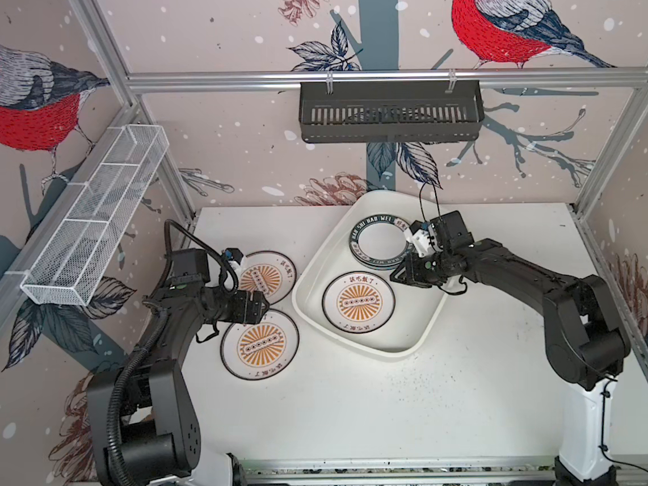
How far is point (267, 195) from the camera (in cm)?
123.8
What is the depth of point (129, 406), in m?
0.482
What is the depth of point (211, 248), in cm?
82.2
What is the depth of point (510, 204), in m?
1.253
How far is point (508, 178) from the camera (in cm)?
120.3
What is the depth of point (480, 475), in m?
0.803
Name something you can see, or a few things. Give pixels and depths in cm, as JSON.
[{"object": "black hanging wire basket", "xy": [354, 115], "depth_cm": 106.9}]
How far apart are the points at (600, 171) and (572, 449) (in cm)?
79.9
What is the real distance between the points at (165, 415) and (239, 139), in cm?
80.7
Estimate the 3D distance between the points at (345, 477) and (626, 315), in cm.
80.5
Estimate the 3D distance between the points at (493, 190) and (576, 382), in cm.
75.2
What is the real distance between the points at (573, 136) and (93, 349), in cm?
124.8
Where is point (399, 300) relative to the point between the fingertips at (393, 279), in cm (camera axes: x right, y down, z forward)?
1.9, 5.8, 5.3
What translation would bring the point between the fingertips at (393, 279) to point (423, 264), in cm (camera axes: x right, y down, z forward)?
5.6, -3.8, -9.3
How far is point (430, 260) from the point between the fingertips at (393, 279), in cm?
13.4
